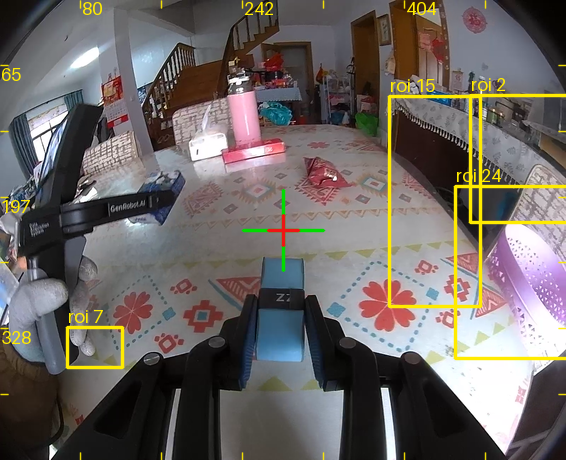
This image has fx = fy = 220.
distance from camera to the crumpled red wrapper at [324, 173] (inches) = 11.5
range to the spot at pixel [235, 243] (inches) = 9.7
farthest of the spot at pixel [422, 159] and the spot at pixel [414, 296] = spot at pixel [422, 159]
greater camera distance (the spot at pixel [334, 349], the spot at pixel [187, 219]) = spot at pixel [187, 219]
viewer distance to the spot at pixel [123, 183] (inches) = 19.3
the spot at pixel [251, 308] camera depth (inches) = 4.2
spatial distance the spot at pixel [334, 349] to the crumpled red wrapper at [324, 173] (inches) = 10.3
